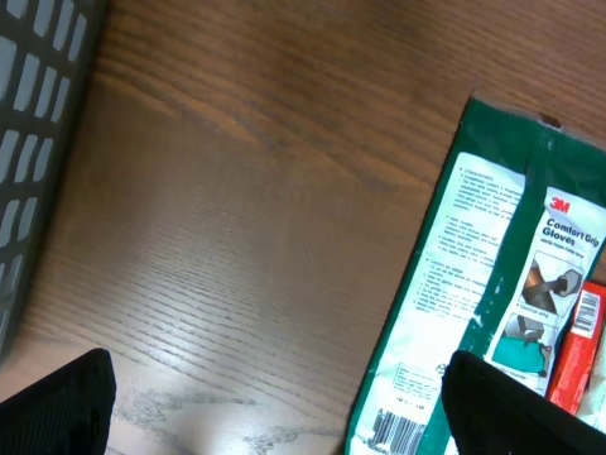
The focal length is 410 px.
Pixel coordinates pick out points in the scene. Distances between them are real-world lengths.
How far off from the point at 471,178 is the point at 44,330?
32.8 centimetres

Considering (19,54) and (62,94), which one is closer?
(19,54)

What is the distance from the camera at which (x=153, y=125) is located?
0.282 m

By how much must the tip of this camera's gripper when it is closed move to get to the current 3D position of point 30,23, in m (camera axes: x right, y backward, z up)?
(-0.113, -0.078, 0.124)

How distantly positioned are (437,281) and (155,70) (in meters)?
0.249

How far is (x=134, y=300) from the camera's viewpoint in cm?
29.2

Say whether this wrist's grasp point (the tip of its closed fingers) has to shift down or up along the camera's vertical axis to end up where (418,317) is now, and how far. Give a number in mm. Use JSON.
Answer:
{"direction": "down", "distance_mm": 32}

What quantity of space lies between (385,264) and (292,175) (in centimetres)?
9.5

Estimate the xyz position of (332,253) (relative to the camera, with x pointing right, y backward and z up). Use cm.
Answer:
(2.1, -30.3, -1.9)

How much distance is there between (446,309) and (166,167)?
0.225m

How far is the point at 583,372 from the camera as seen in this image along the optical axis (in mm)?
317

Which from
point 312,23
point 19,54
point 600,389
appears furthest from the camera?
point 600,389

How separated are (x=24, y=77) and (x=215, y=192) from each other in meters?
0.136

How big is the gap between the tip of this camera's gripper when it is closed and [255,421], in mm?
245

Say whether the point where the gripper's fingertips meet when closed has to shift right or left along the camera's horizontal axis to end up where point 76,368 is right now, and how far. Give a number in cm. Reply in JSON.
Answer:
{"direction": "left", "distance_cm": 3.9}

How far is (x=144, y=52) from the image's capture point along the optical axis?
0.277 meters

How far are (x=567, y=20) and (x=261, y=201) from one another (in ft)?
0.839

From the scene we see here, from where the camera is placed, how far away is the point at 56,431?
0.072 metres

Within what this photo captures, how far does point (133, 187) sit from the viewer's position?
0.284 meters

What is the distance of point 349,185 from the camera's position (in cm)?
30.0

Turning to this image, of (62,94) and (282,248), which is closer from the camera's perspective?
(62,94)

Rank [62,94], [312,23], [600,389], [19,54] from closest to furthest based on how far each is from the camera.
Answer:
[19,54]
[62,94]
[312,23]
[600,389]

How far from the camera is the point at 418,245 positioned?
0.304m

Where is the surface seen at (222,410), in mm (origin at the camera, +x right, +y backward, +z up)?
(-61, -306, -138)

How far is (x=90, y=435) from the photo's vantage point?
85 mm

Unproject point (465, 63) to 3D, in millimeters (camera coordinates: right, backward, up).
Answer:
(116, -301, 117)
